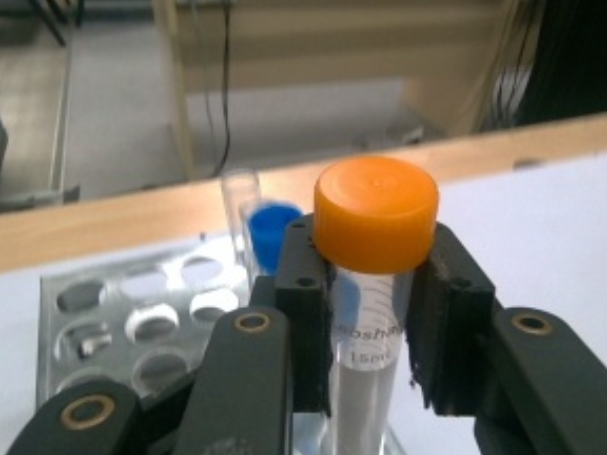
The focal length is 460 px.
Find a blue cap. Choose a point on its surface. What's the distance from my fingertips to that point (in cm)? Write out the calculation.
Where the fingertips would meet: pixel (356, 254), depth ≈ 11.2 cm
Blue cap: pixel (268, 222), depth ≈ 13.4 cm
Forward = object depth − fingertip depth = 13.4 − 11.2 = 2.2 cm
Right of the fingertips ≈ -2.4 cm
Down from the fingertips ≈ -0.9 cm
Distance = √(forward² + right² + down²) = √(2.2² + (-2.4)² + (-0.9)²) = 3.4 cm
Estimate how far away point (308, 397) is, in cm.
8.5
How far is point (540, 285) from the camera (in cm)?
30.7
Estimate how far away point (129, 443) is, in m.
0.057
